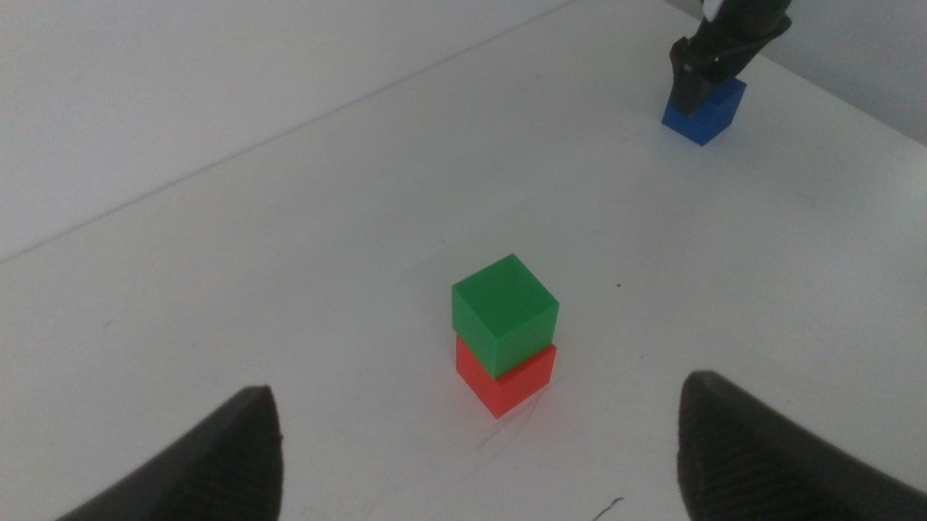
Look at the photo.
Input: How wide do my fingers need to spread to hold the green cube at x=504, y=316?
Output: 6.4 cm.
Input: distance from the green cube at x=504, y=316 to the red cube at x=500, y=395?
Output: 7.4 cm.
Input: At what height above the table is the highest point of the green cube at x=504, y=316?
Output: 11.2 cm.
